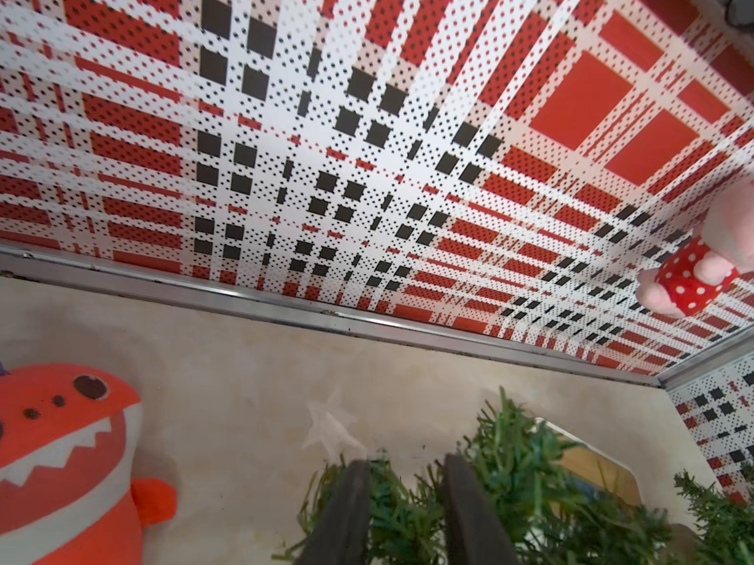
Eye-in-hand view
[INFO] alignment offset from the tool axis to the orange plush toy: 207 mm left, 104 mm down
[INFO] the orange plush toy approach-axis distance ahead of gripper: 52 mm
